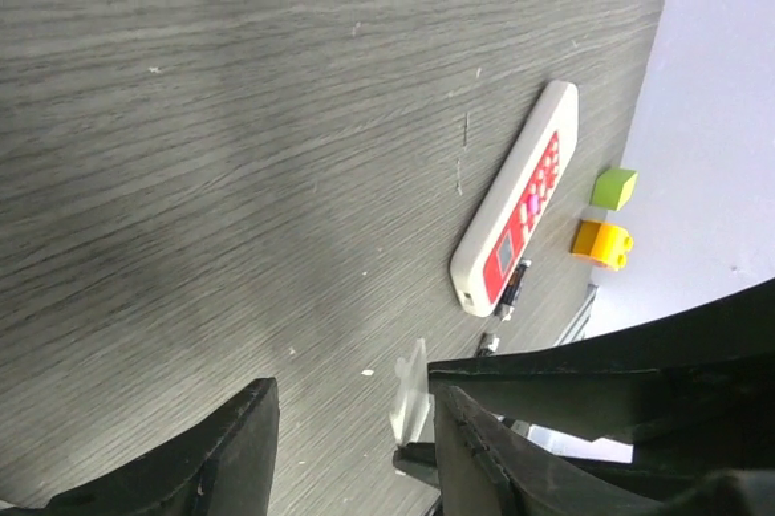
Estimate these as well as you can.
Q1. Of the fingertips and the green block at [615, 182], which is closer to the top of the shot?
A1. The green block at [615, 182] is closer to the top edge than the fingertips.

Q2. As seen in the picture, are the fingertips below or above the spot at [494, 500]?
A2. In the picture, the fingertips are above the spot at [494, 500].

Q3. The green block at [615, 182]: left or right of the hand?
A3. For the green block at [615, 182], it's right.

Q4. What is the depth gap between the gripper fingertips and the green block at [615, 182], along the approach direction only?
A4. 335 mm along the approach axis.

